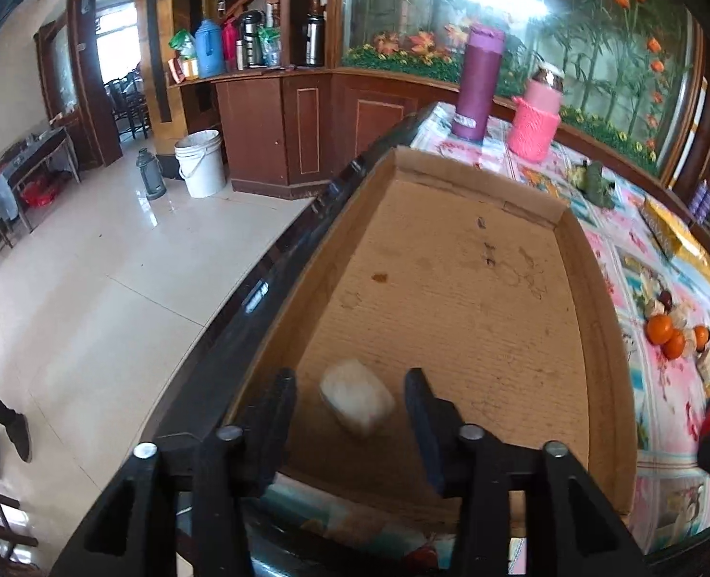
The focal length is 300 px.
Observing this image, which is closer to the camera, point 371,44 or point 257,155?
point 371,44

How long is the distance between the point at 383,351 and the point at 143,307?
1.33m

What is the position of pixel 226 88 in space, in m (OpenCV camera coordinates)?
(-0.656, -1.039, 1.160)

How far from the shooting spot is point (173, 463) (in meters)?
0.06

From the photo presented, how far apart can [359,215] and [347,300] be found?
0.07 meters

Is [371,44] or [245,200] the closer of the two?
[371,44]

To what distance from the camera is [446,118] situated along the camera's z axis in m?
0.50

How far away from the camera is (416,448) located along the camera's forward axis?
13.2cm

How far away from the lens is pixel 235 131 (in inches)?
53.45

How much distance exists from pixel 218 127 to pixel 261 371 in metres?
2.07

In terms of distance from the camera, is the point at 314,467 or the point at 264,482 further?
the point at 314,467

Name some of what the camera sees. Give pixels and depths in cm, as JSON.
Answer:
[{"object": "box", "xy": [448, 310], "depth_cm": 19.0}, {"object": "cardboard tray", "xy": [598, 358], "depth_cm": 15.3}, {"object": "pale fruit", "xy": [357, 401], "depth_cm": 13.2}]

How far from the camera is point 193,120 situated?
1.51 m

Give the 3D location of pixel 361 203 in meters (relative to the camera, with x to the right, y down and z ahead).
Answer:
(0.005, -0.066, 0.223)

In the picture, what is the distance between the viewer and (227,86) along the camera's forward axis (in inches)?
45.35

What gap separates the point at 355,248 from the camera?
0.22 metres

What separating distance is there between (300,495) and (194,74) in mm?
1903

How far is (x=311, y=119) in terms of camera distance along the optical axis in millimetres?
1305
